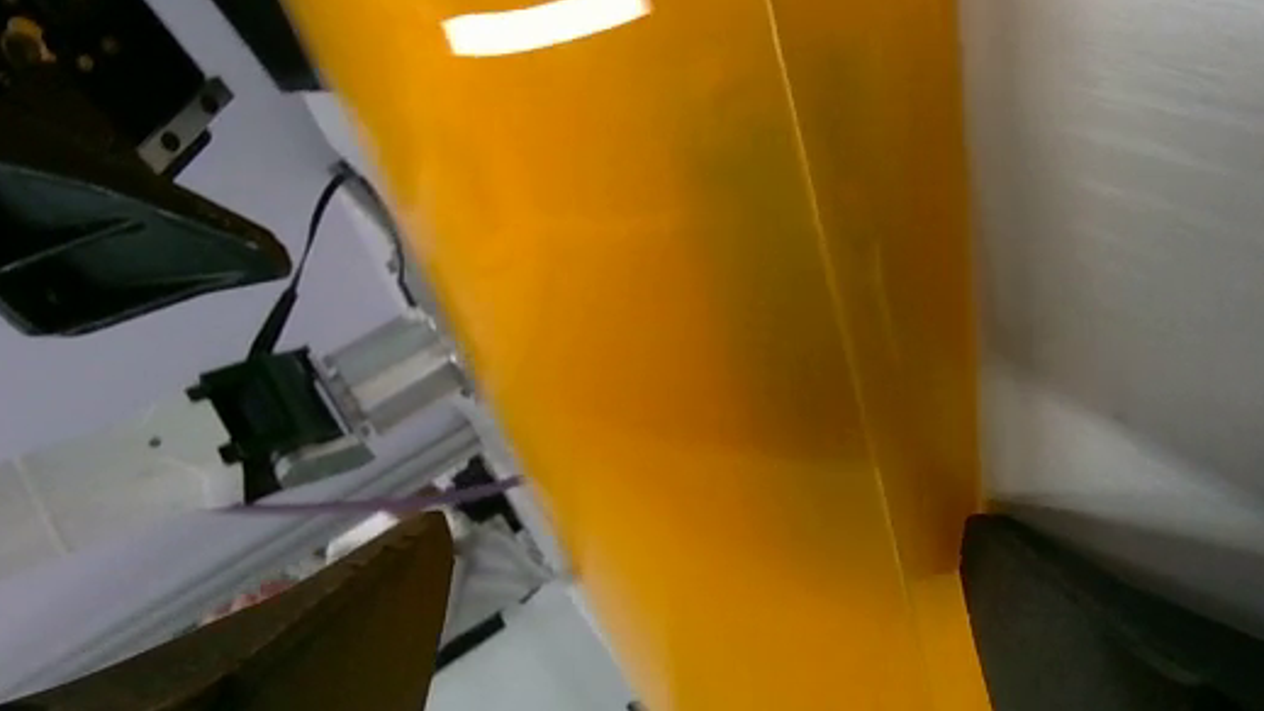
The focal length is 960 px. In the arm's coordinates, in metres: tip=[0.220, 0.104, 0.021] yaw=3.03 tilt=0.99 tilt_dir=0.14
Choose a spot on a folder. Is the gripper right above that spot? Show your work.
Folder: at (685, 354)
Going straight down, the gripper lands at: (748, 510)
Gap right in the image ≈ -0.017 m
Gap up in the image ≈ 0.023 m
Image right, in the arm's axes = (cos(yaw), sin(yaw)) = (cos(3.03), sin(3.03)) = (-0.994, 0.111)
Image up, in the arm's axes = (-sin(yaw), cos(yaw)) = (-0.111, -0.994)
Move = gap right × image right + gap up × image up = -0.017 × (-0.994, 0.111) + 0.023 × (-0.111, -0.994) = (0.014, -0.025) m
New position = tip + move = (0.220, 0.104) + (0.014, -0.025) = (0.234, 0.079) m
Length of the move = √(0.014² + (-0.025)²) = 0.029 m
Lined up (within 0.02 m)? 0.029 ≥ 0.02, so no
